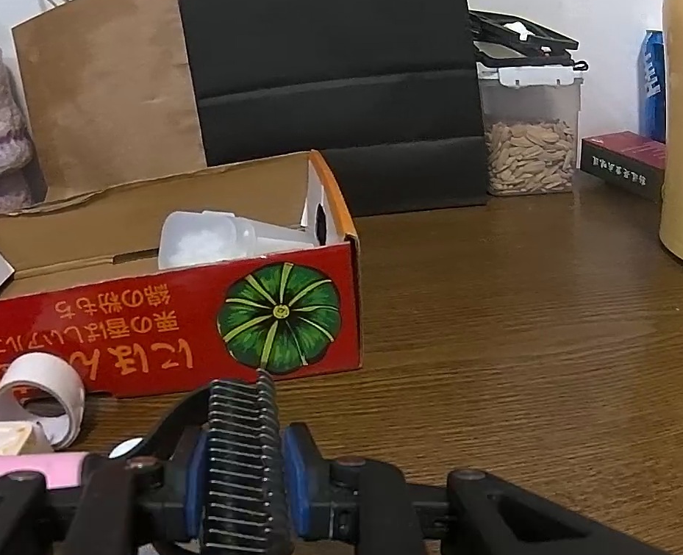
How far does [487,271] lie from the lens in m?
0.37

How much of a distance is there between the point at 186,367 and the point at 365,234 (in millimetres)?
237

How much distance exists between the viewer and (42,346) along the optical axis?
0.819 ft

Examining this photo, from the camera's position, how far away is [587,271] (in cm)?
36.1

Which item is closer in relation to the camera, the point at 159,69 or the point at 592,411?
the point at 592,411

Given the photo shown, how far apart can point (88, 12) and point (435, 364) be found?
1.591 feet

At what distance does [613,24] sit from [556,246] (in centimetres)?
35.3

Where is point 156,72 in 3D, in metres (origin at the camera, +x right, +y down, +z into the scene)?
(-0.176, -0.207, 0.495)

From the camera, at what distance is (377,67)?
18.12 inches

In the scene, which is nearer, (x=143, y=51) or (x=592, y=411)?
(x=592, y=411)

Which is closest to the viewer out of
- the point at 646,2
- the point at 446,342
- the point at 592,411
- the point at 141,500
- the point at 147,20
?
the point at 141,500

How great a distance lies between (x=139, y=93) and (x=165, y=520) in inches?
19.81

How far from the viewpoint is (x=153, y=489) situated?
88 millimetres

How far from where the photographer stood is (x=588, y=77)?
0.57m

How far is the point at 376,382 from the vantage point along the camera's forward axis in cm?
27.2

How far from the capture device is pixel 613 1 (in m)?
0.53

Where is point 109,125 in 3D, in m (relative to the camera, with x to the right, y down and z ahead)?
(-0.231, -0.160, 0.509)

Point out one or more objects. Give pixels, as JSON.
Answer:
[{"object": "clear plastic container", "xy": [204, 237]}]
